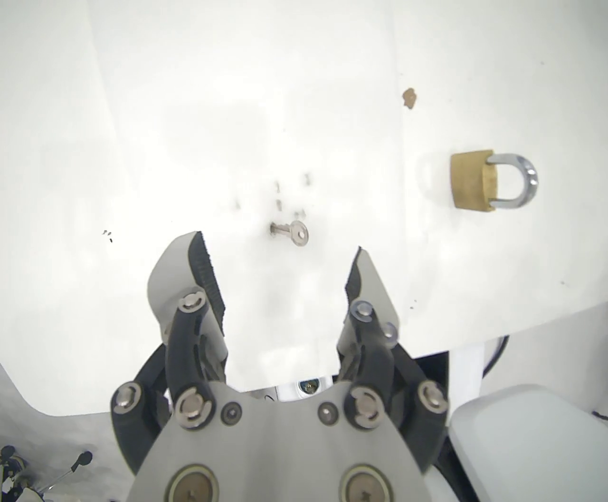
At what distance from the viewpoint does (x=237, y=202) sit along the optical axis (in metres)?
0.175

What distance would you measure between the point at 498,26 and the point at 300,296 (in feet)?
0.889

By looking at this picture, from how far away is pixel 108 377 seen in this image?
8.37 inches

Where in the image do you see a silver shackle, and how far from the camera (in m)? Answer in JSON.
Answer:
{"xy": [531, 181], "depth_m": 0.129}

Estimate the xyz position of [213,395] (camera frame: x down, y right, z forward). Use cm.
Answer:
(3.9, -2.1, 6.2)

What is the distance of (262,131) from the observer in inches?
6.39

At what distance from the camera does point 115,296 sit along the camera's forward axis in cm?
18.9

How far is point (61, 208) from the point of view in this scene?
166mm

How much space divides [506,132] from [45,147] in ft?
1.196

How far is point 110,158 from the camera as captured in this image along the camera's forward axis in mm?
159

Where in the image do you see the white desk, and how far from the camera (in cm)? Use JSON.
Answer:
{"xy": [189, 119], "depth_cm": 15.6}

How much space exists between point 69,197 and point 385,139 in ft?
0.807

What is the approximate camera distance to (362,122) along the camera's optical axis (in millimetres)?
166

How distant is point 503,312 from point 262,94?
31.3 centimetres

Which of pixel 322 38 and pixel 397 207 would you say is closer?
pixel 322 38

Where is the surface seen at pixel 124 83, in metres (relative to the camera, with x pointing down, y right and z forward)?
(-0.117, -0.112, 0.146)

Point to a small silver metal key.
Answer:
[290,231]

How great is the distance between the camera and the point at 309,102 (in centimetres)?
15.9

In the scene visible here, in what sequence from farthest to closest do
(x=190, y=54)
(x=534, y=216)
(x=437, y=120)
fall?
(x=534, y=216)
(x=437, y=120)
(x=190, y=54)
